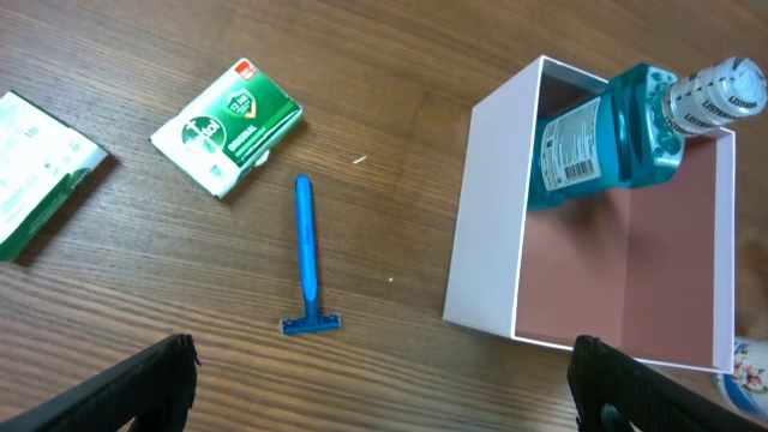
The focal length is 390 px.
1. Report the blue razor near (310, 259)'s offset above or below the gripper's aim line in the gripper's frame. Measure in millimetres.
down 77 mm
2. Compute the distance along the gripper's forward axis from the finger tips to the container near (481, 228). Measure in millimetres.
182 mm
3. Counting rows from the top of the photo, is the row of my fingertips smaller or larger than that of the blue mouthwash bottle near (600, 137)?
larger
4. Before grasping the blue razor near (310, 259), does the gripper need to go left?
yes
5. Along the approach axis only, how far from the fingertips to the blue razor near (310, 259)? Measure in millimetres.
164 mm
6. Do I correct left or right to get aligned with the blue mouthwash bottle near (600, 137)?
right
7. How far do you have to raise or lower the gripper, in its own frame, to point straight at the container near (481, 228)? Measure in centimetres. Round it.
down 6 cm
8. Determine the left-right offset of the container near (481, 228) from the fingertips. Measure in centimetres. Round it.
right 7 cm
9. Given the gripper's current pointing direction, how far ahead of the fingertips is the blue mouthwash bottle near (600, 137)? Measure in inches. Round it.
7 in
